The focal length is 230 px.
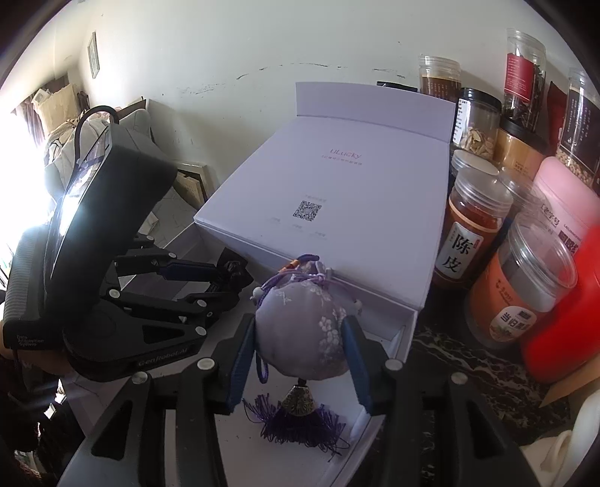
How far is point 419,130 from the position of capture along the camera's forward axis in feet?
0.759

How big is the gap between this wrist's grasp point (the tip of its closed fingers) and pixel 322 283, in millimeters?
28

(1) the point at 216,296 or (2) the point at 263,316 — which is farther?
(1) the point at 216,296

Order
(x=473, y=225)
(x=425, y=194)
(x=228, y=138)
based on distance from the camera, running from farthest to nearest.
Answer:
(x=228, y=138) → (x=425, y=194) → (x=473, y=225)

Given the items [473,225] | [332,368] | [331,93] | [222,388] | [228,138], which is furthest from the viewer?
[228,138]

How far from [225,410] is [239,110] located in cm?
58.4

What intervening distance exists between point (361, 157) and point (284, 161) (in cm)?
8.4

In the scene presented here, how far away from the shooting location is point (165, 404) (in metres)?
0.061

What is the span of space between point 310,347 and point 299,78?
1.449ft

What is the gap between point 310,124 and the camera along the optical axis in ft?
0.914

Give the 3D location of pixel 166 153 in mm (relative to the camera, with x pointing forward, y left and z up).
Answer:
(799, 568, 455)

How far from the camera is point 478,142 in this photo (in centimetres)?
18.1

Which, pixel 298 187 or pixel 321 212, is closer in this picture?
pixel 321 212

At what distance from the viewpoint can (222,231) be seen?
0.671ft

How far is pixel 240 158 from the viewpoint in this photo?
0.574m

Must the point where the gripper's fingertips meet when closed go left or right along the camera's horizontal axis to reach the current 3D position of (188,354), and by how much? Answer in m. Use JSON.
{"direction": "left", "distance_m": 0.063}

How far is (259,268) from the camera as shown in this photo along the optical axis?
0.209 m

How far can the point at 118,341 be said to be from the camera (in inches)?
3.02

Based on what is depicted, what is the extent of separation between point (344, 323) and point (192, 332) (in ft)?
0.279

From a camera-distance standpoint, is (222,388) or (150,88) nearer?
(222,388)

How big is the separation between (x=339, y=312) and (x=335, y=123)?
26.1 centimetres

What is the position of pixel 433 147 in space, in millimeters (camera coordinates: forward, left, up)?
(216, -161, 132)

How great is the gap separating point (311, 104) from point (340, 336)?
31.6 cm

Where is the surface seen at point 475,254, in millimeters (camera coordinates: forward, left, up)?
(167, -164, 4)

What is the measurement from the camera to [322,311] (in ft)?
0.381

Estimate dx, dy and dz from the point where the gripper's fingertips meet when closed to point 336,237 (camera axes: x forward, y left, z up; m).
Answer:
(0.047, -0.028, 0.053)

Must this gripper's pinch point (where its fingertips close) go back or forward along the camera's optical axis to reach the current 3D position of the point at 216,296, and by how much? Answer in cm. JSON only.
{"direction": "forward", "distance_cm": 4.2}
